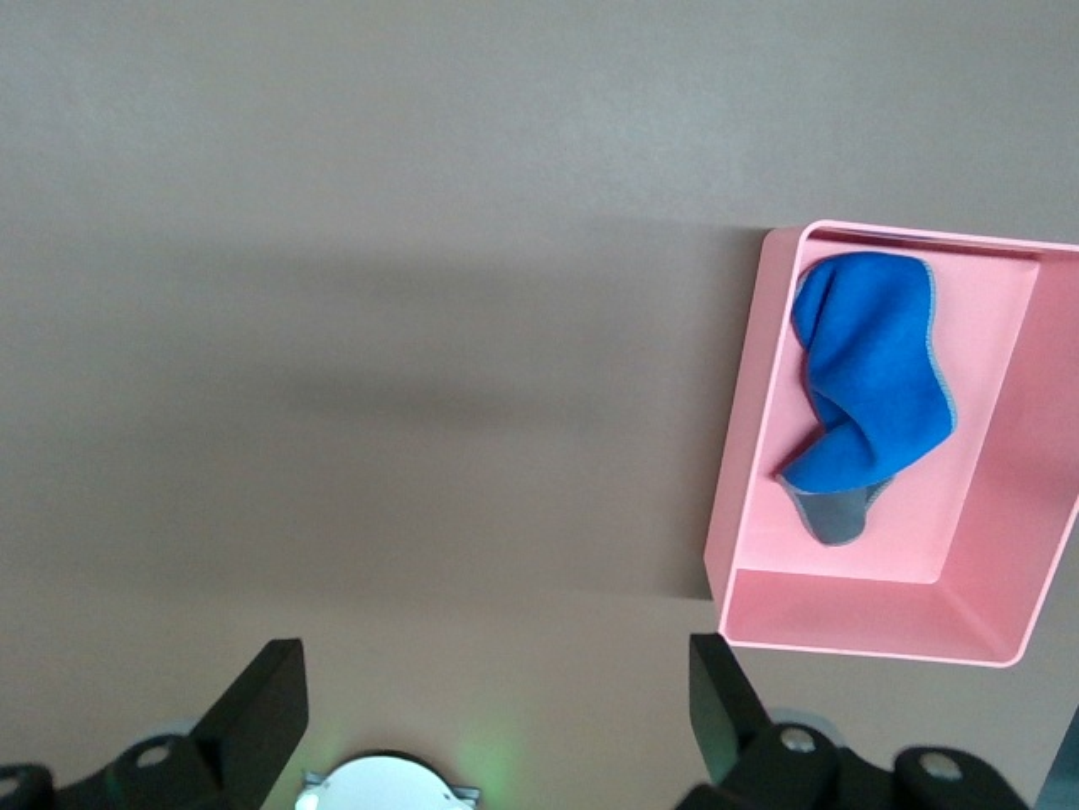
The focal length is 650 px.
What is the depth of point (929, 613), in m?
0.56
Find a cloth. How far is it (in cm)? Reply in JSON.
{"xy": [869, 372], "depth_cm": 48.9}
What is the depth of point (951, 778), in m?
0.09
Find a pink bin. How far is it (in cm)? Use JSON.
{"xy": [995, 557], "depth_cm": 53.8}
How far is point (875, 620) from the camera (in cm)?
54.5
